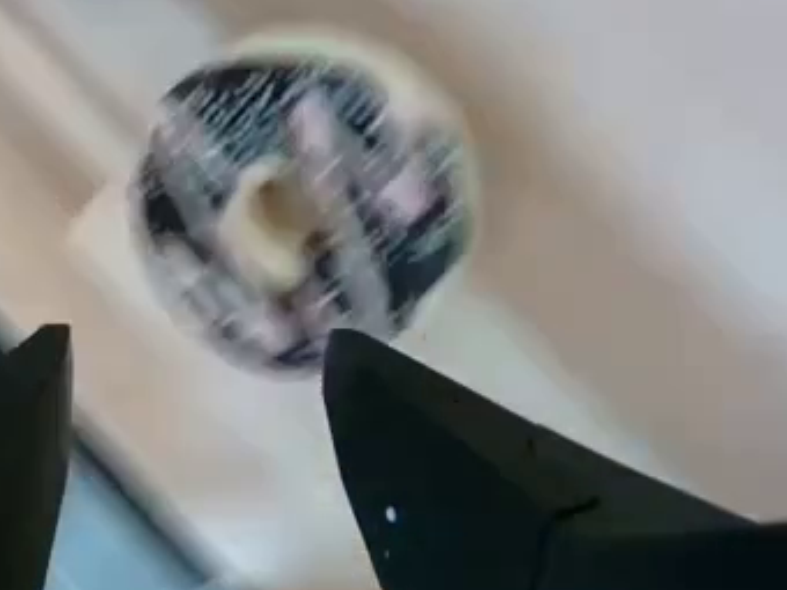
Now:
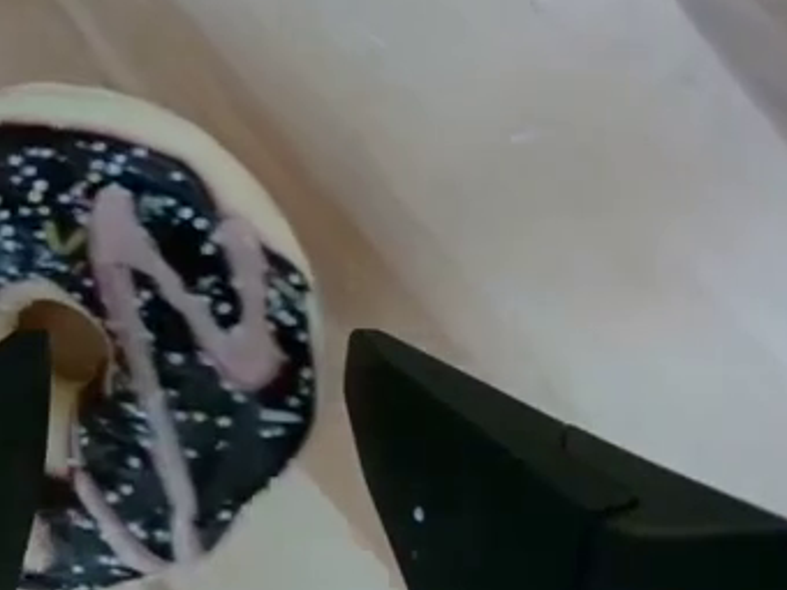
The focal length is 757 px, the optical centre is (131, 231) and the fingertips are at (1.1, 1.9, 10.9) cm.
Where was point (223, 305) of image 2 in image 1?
[389, 163]
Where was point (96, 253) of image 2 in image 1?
[303, 137]
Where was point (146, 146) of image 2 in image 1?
[337, 57]
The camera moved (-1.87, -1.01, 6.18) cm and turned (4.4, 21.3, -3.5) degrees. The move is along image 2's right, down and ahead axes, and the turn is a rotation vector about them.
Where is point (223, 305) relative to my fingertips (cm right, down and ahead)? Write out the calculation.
In image 1: (389, 163)
Lens distortion: small
Corrected for the turn = (389, 163) rotated by (-4.4, -21.3, 3.5) degrees = (100, 231)
Shift in x = 100 − 223 = -123 px
Pixels from centre = 100 − 131 = -31 px
Depth = (focal length × move right − pixels from centre × move ahead) ÷ shift = (757 × (-1.87) − (-31) × 6.18) ÷ (-123) = (-1415.59 − (-191.58)) ÷ (-123) = -1224.01 ÷ (-123) = 10.0 cm
Right of the camera = (x − centre x) × depth ÷ focal length = (223 − 131) × 10.0 ÷ 757 = 1.2 cm
Down from the camera = (y − centre y) × depth ÷ focal length = (305 − 231) × 10.0 ÷ 757 = 1.0 cm
From the fingertips = (right, down, depth) − fingertips = (1.2, 1.0, 10.0) − (1.1, 1.9, 10.9) = (0.1, -0.9, -0.9) cm
Is that point where the fingertips would close? maybe
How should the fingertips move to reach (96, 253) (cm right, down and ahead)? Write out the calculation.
In image 1: (303, 137)
Lens distortion: small
Corrected for the turn = (303, 137) rotated by (-4.4, -21.3, 3.5) degrees = (21, 199)
Shift in x = 21 − 96 = -75 px
Pixels from centre = 21 − 131 = -110 px
Depth = (focal length × move right − pixels from centre × move ahead) ÷ shift = (757 × (-1.87) − (-110) × 6.18) ÷ (-75) = (-1415.59 − (-679.8)) ÷ (-75) = -735.79 ÷ (-75) = 9.8 cm
Right of the camera = (x − centre x) × depth ÷ focal length = (96 − 131) × 9.8 ÷ 757 = -0.5 cm
Down from the camera = (y − centre y) × depth ÷ focal length = (253 − 231) × 9.8 ÷ 757 = 0.3 cm
From the fingertips = (right, down, depth) − fingertips = (-0.5, 0.3, 9.8) − (1.1, 1.9, 10.9) = (-1.6, -1.6, -1.1) cm
Is that point where the fingertips would close? no
